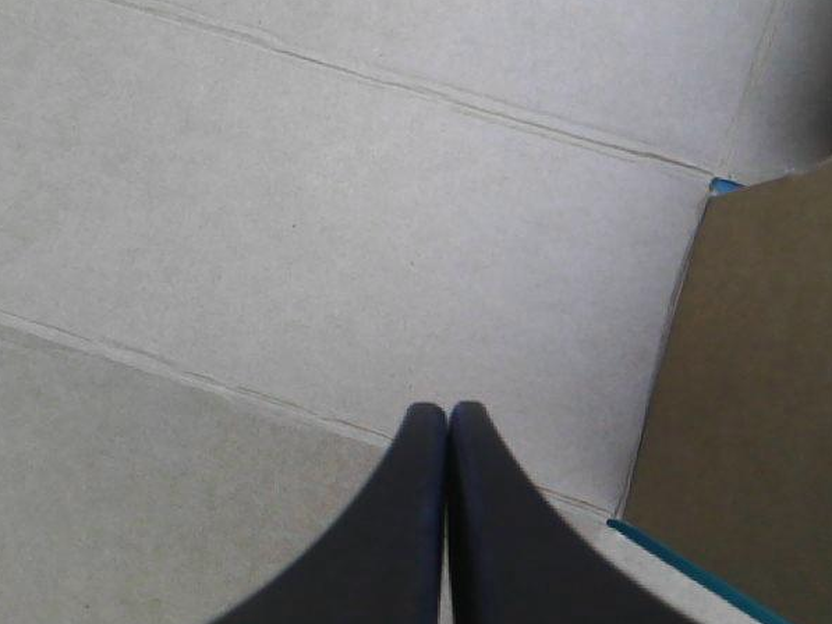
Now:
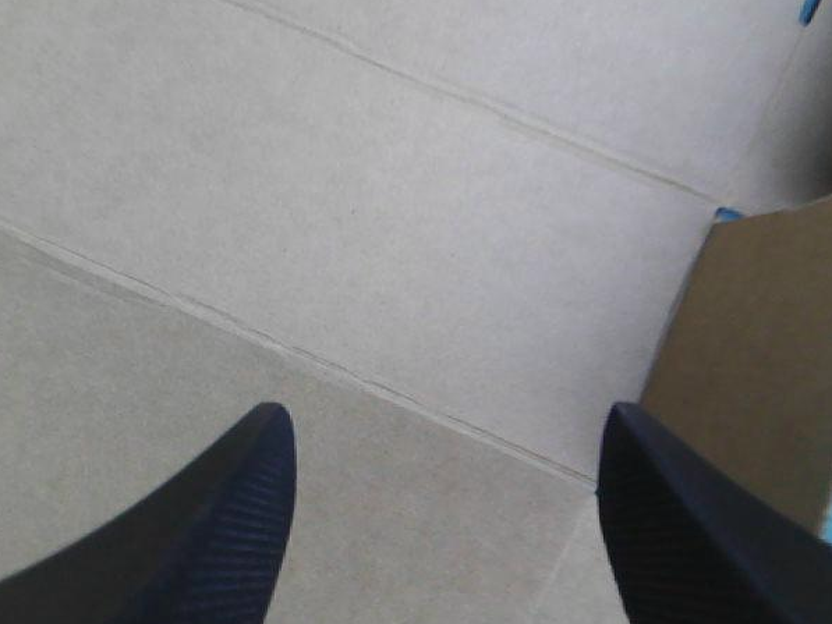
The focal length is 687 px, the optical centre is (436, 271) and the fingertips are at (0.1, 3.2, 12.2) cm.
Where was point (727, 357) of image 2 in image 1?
[742, 356]
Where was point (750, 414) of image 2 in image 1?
[778, 427]
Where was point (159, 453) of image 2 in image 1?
[104, 520]
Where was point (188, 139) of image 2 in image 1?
[101, 164]
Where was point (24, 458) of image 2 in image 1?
out of view
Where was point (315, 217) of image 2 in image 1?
[251, 237]
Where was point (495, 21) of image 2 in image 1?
out of view
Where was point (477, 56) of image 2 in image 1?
[418, 38]
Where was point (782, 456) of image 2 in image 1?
[825, 482]
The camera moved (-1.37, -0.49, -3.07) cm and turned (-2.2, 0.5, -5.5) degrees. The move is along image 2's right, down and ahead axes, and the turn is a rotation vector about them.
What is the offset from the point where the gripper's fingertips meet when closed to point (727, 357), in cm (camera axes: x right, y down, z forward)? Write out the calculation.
Same point in image 1: (742, 356)
Lens distortion: small
With the camera's turn undone = (742, 356) rotated by (2.2, -0.5, 5.5) degrees = (725, 357)
Disparity in x = 725 − 727 = -2 px, too small to triangulate
Estimated depth ≈ 18.9 cm
Right of the camera = (x − centre x) × depth ÷ focal length = (727 − 436) × 18.9 ÷ 687 = 8.0 cm
Down from the camera = (y − centre y) × depth ÷ focal length = (357 − 271) × 18.9 ÷ 687 = 2.4 cm
From the fingertips = (right, down, depth) − fingertips = (8.0, 2.4, 18.9) − (0.1, 3.2, 12.2) = (7.9, -0.8, 6.7) cm
Would closing now pinch that exact spot? no
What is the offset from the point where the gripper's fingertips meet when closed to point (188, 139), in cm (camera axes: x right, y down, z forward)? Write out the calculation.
Same point in image 1: (101, 164)
Lens distortion: small
With the camera's turn undone = (101, 164) rotated by (2.2, -0.5, 5.5) degrees = (104, 104)
Disparity in x = 104 − 188 = -84 px
Pixels from centre = 104 − 436 = -332 px
Depth = (focal length × move right − pixels from centre × move ahead) ÷ disparity = (687 × (-1.37) − (-332) × (-3.07)) ÷ (-84) = (-941.19 − 1019.24) ÷ (-84) = -1960.43 ÷ (-84) = 23.3 cm
Right of the camera = (x − centre x) × depth ÷ focal length = (188 − 436) × 23.3 ÷ 687 = -8.4 cm
Down from the camera = (y − centre y) × depth ÷ focal length = (139 − 271) × 23.3 ÷ 687 = -4.5 cm
From the fingertips = (right, down, depth) − fingertips = (-8.4, -4.5, 23.3) − (0.1, 3.2, 12.2) = (-8.5, -7.7, 11.1) cm
Would closing now pinch that exact spot? no
